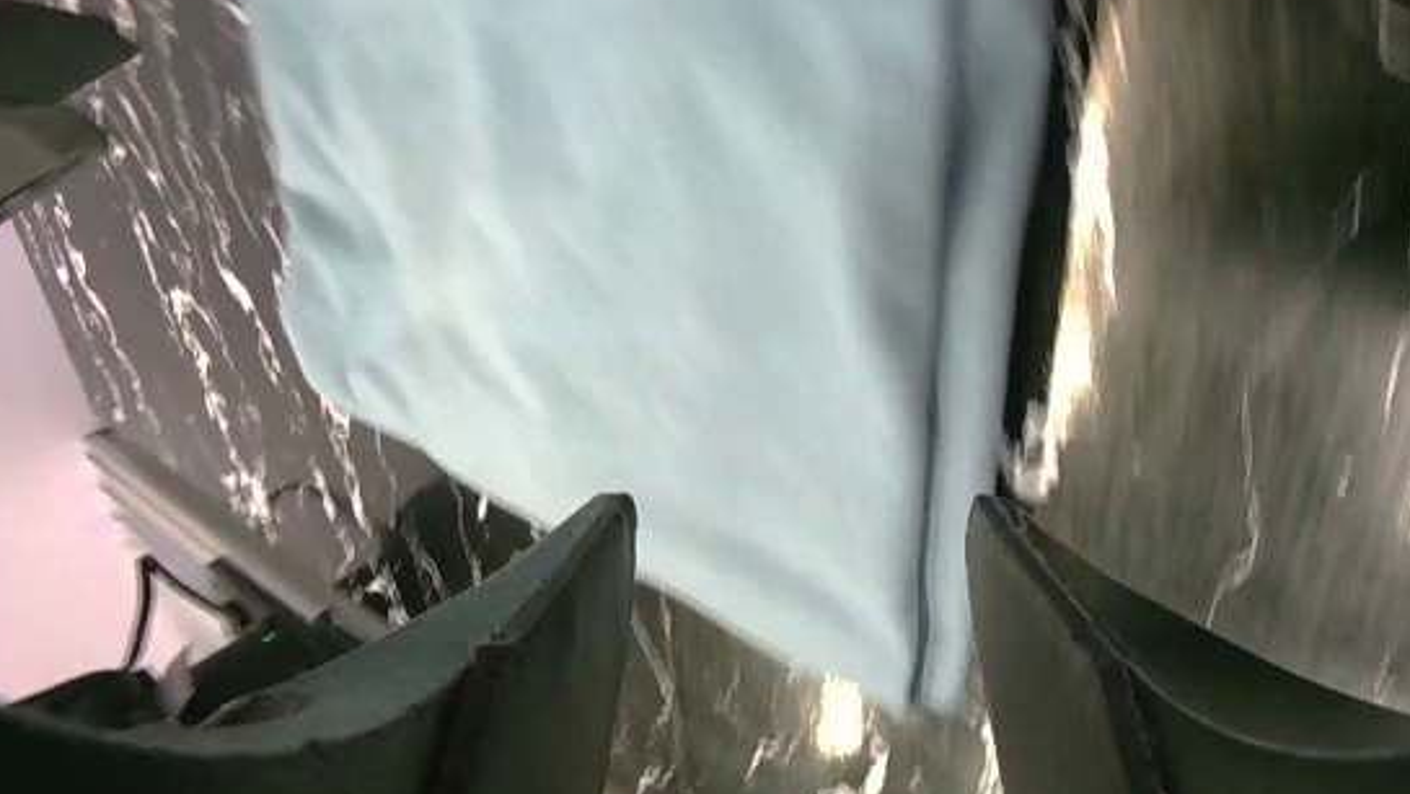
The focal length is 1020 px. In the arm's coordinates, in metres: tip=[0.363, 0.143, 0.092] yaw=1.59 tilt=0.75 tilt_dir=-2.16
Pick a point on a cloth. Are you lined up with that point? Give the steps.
Cloth: at (653, 50)
Where the gripper would land, going straight down: (1050, 329)
Offset right in the image ~ -0.082 m
Offset up in the image ~ 0.052 m
Image right, in the arm's axes = (cos(yaw), sin(yaw)) = (cos(1.59), sin(1.59)) = (-0.019, 1.000)
Image up, in the arm's axes = (-sin(yaw), cos(yaw)) = (-1.000, -0.019)
Move = offset right * image right + offset up * image up = -0.082 * (-0.019, 1.000) + 0.052 * (-1.000, -0.019) = (-0.050, -0.083) m
New position = tip + move = (0.363, 0.143) + (-0.050, -0.083) = (0.313, 0.060) m
Distance to move = sqrt((-0.050)**2 + (-0.083)**2) = 0.097 m
Lined up (within 0.02 m)? 0.097 >= 0.02, so no
